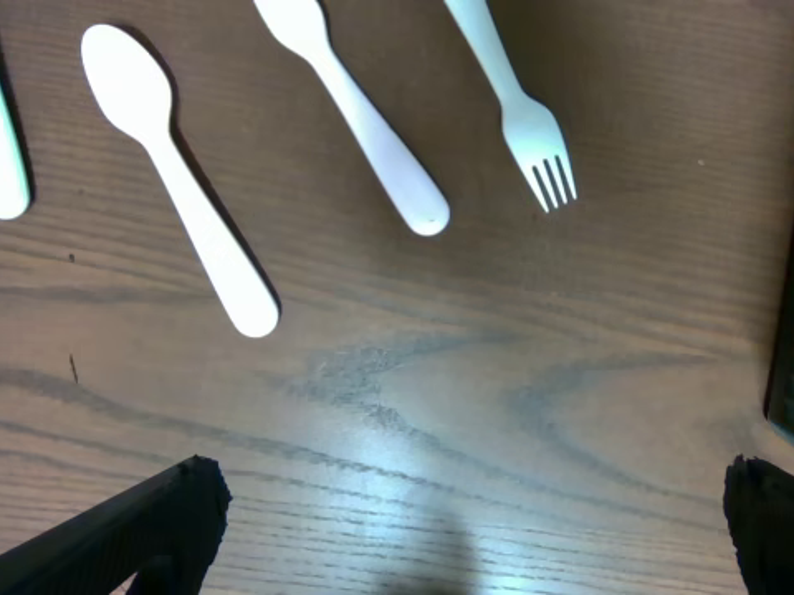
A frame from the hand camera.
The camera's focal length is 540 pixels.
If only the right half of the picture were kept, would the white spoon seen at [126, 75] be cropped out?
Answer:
yes
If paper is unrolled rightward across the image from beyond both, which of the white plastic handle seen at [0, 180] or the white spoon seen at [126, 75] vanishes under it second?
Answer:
the white spoon
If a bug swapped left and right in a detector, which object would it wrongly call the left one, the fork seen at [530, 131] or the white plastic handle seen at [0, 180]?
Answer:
the fork
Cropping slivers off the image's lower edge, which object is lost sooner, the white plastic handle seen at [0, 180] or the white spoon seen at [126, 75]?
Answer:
the white plastic handle
